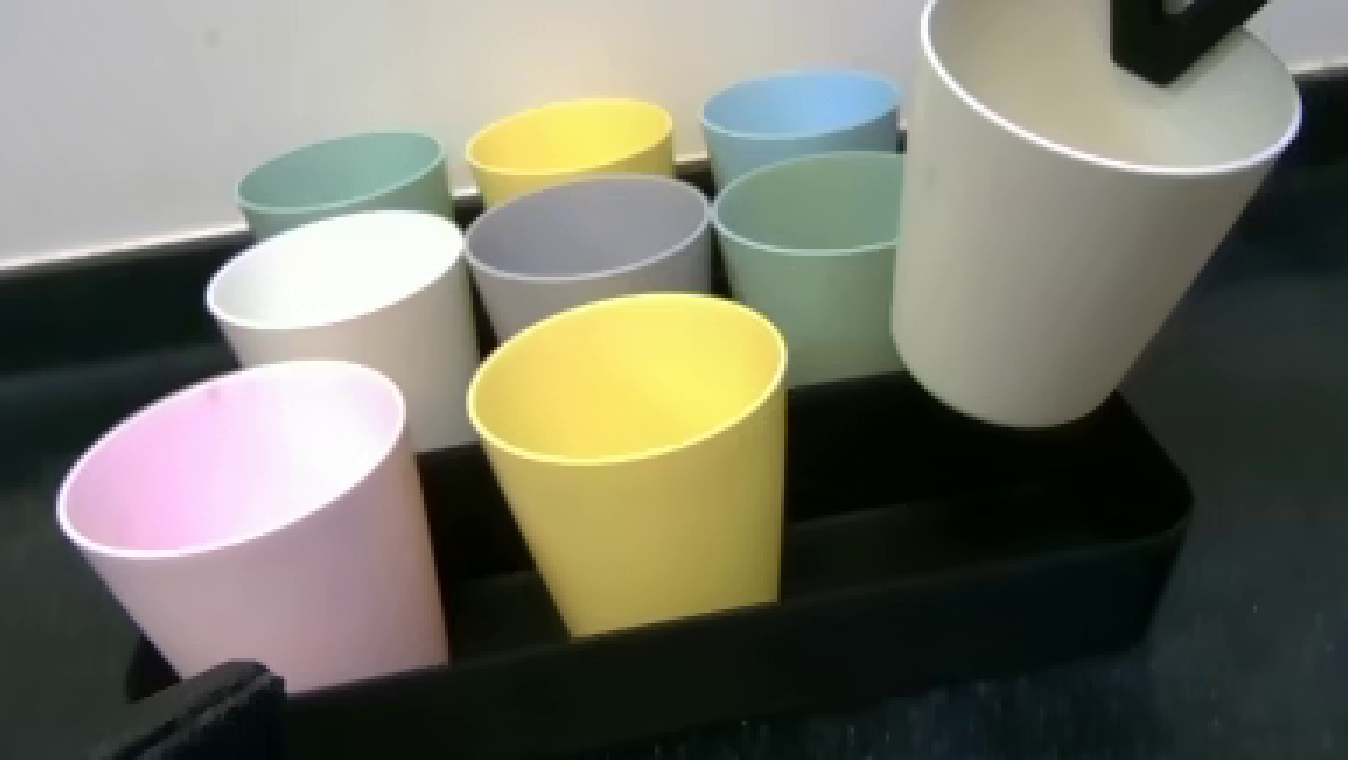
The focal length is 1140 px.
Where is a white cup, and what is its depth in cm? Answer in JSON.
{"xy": [1087, 173], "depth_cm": 21.2}
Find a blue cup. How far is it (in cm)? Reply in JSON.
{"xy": [800, 99], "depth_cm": 44.3}
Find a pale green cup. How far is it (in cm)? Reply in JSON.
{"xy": [807, 211], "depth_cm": 39.5}
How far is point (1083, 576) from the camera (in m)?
0.28
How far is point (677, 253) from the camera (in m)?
0.34
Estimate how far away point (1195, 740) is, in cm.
28.1
